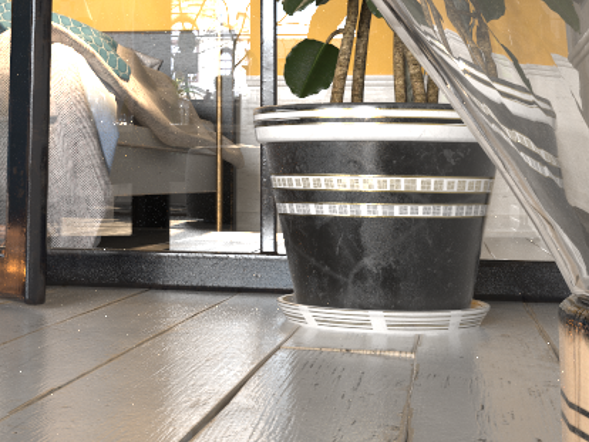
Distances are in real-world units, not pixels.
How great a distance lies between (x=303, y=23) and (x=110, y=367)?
1.05m

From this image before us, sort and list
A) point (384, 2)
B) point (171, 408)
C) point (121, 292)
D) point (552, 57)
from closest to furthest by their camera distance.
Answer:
point (552, 57) → point (384, 2) → point (171, 408) → point (121, 292)

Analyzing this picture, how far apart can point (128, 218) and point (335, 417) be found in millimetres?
1232

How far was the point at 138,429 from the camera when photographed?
1.01 meters

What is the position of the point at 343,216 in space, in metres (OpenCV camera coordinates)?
(0.06, -0.01, 1.69)

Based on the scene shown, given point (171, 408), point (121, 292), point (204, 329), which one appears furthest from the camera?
point (121, 292)

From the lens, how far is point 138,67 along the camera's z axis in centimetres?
226

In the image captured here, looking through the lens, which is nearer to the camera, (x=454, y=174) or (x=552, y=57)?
(x=552, y=57)

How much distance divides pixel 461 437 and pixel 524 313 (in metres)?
0.97

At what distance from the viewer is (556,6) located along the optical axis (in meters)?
0.27

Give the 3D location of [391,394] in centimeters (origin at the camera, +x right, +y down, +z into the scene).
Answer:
(9, 16, 123)

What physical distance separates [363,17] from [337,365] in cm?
62

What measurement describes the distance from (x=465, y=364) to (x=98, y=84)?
1.06 m

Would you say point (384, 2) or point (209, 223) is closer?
point (384, 2)

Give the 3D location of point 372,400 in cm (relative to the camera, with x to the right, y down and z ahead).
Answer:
(7, 16, 119)

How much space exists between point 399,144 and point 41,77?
54 cm

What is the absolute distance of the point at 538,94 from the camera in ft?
0.96

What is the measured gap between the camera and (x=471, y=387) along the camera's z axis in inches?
50.7

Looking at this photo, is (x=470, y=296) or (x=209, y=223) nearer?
(x=470, y=296)

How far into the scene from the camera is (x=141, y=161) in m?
2.26

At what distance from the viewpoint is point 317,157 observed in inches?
66.5

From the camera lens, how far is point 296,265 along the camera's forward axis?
1772 millimetres

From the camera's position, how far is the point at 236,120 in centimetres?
224
